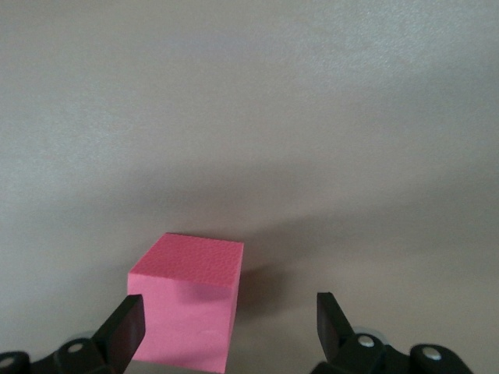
The approach depth from the fingertips to the pink block at (185, 276) is about 0.6cm.
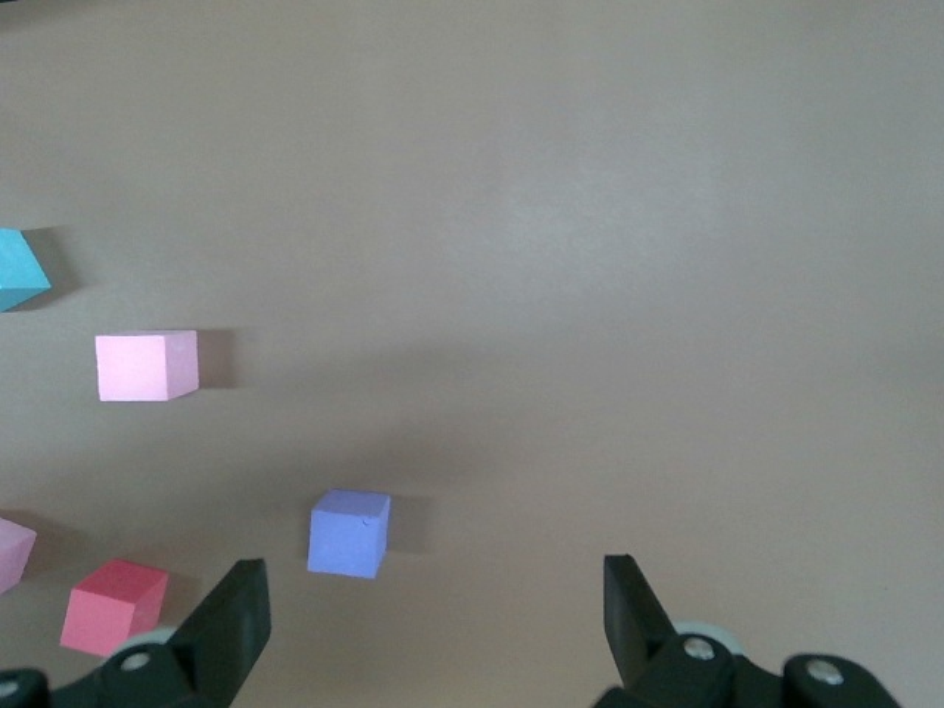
The approach depth from the fingertips to the pink cube at (142, 365) is about 34.2cm.
